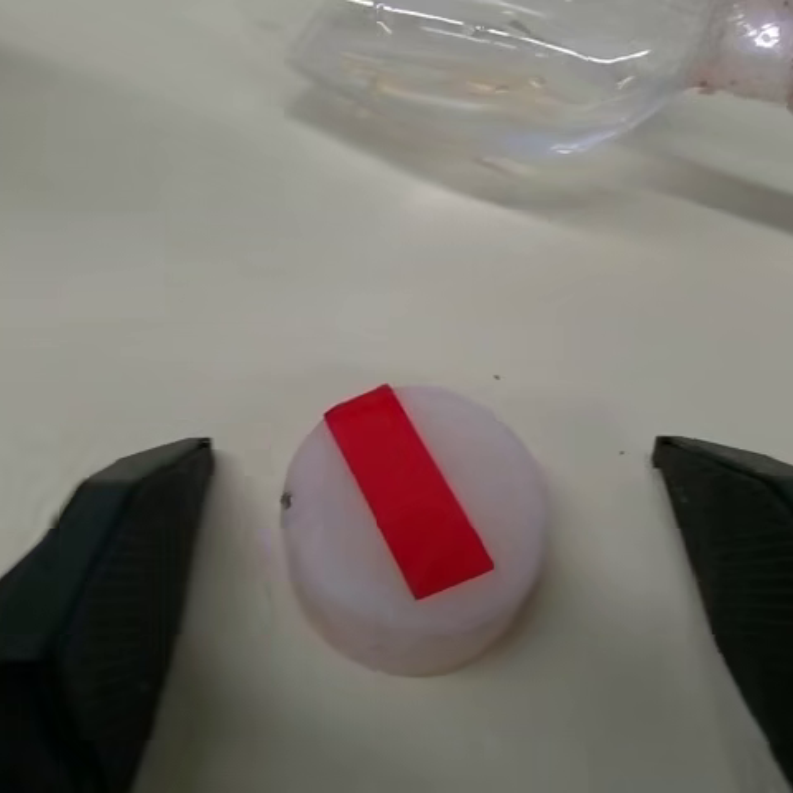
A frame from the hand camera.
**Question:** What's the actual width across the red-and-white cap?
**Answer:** 35 millimetres.

